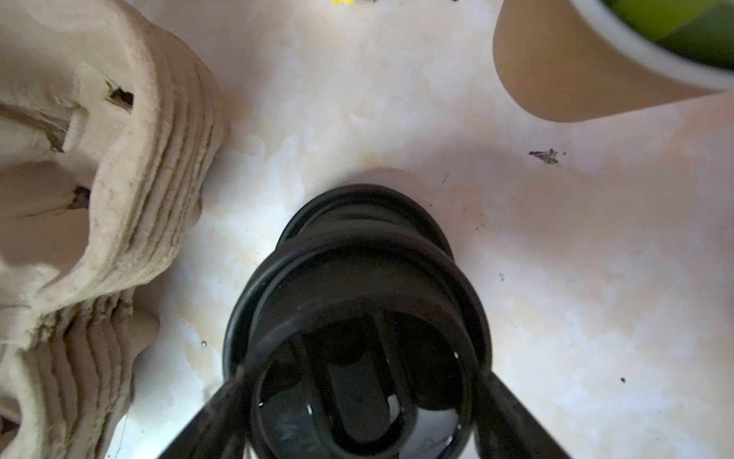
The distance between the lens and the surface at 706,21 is 56 mm.
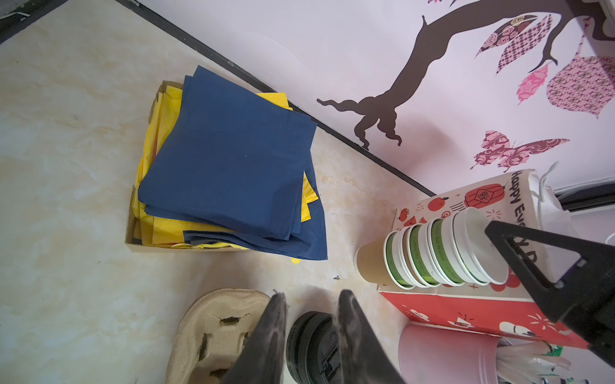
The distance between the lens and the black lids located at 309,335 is 289 mm.
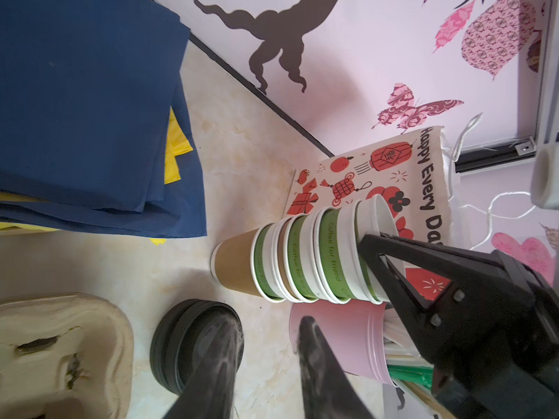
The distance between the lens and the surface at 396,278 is 183 mm.
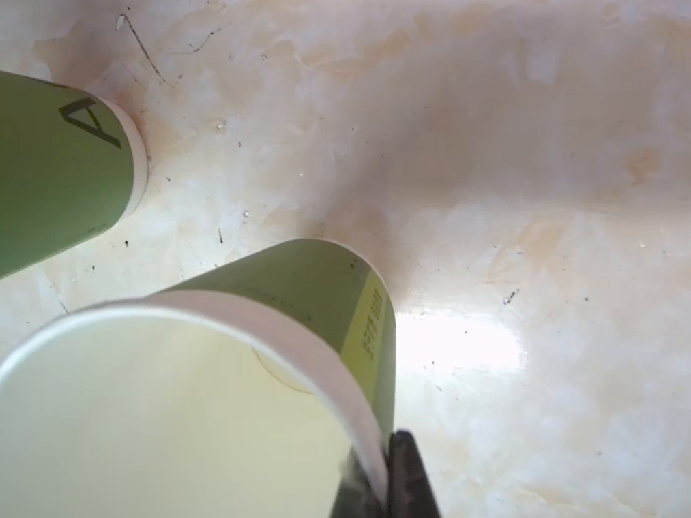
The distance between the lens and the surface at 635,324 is 189 mm.
